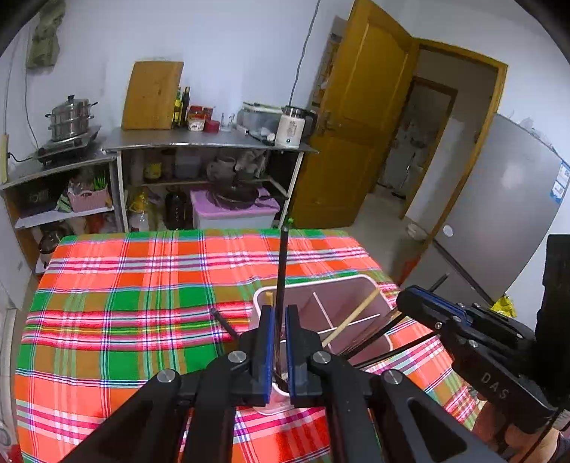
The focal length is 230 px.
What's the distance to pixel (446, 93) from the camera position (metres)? 2.021 metres.
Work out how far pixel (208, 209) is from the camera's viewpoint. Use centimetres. 127.3 centimetres.
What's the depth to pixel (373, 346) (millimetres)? 237 millimetres.
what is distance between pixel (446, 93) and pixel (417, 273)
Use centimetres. 263.1 centimetres.
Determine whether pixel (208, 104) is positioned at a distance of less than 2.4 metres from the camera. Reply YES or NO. YES.
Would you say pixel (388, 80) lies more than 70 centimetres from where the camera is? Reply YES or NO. YES.
